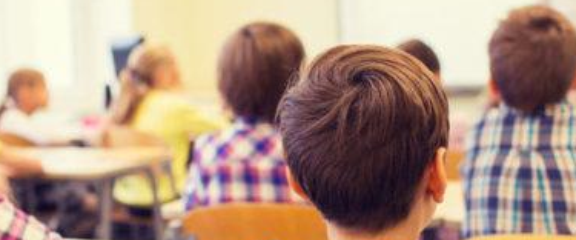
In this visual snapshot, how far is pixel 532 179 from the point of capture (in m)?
2.42

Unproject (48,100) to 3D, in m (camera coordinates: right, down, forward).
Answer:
(-1.29, -0.10, 5.64)

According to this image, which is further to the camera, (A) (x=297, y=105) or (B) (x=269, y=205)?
(B) (x=269, y=205)

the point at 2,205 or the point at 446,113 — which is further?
the point at 2,205

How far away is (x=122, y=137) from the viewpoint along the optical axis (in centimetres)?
467

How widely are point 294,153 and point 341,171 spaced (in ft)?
0.23

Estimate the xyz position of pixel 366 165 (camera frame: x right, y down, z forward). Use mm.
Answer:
(87, 50, 1175)

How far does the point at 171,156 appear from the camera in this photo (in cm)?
454

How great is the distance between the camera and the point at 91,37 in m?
6.76

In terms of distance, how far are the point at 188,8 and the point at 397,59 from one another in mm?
6240

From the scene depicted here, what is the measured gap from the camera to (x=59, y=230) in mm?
4514

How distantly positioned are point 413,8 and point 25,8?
243 centimetres

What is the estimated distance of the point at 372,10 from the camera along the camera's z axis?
693 cm

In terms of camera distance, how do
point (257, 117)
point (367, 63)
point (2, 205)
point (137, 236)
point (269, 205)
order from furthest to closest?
point (137, 236) > point (257, 117) > point (269, 205) > point (2, 205) > point (367, 63)

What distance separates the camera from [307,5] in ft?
23.1

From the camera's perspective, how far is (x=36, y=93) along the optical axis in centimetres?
502

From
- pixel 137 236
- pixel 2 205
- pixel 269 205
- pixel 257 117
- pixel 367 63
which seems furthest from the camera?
pixel 137 236

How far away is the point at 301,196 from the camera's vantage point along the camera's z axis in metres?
1.26

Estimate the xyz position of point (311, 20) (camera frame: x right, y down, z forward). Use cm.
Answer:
(15, -66, 704)

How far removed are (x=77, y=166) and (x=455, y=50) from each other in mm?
3253

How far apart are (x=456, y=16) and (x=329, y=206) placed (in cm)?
560

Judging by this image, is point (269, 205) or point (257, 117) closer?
point (269, 205)

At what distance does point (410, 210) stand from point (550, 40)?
4.40ft
